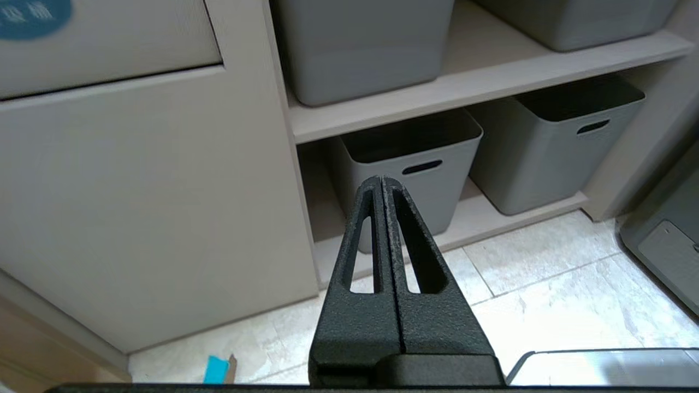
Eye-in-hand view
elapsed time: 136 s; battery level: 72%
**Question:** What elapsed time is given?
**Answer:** 136 s

**Question:** What's the depth of the spot at pixel column 270, row 41 in this frame?
**Answer:** Approximately 382 mm.

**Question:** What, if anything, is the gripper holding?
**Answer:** Nothing

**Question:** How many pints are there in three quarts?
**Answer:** Six pints

**Question:** closest to cam between the spot at pixel column 46, row 316 and the pale floor tiles at column 546, row 305?
**Answer:** The spot at pixel column 46, row 316.

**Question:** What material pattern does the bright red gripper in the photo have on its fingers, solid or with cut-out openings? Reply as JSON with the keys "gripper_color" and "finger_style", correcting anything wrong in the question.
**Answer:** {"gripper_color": "black, not red", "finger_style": "cut-out openings"}

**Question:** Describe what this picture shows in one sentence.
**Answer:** A closed black gripper points toward a pale shelving unit holding grey bins, above a light tiled floor.

